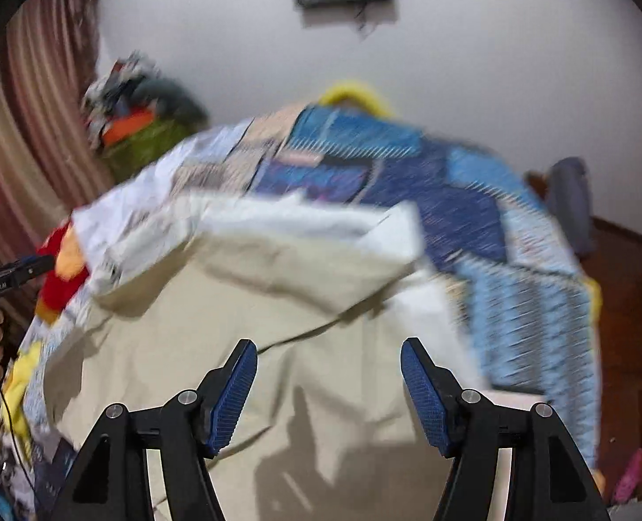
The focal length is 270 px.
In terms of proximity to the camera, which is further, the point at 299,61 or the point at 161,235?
the point at 299,61

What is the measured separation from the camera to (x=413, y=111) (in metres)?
1.069

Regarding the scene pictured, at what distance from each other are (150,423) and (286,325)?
0.441 feet

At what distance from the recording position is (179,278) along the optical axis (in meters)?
0.243

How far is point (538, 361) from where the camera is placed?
17.8 cm

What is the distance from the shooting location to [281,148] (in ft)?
1.623

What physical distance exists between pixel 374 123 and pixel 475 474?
0.586 metres

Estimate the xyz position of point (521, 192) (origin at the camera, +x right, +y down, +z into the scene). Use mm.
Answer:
(339, -121, 359)

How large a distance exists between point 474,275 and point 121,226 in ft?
2.199

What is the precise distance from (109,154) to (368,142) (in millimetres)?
1574

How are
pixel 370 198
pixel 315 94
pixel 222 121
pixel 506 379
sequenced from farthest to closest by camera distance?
1. pixel 222 121
2. pixel 315 94
3. pixel 370 198
4. pixel 506 379

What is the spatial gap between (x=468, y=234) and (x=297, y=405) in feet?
0.861

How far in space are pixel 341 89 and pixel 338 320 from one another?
122.7 centimetres

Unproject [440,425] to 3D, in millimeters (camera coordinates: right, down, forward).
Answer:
(35, 48, 63)

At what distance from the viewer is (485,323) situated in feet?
0.704

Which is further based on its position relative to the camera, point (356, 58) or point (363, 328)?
point (356, 58)

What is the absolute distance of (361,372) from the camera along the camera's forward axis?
0.164 m

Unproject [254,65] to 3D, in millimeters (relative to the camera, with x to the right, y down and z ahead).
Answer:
(-347, -1002, 1092)

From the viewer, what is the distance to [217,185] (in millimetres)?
483

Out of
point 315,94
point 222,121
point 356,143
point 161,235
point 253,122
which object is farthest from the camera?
point 222,121

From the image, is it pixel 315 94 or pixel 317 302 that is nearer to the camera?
pixel 317 302

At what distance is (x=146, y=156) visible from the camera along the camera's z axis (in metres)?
1.199

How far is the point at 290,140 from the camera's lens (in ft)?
1.636
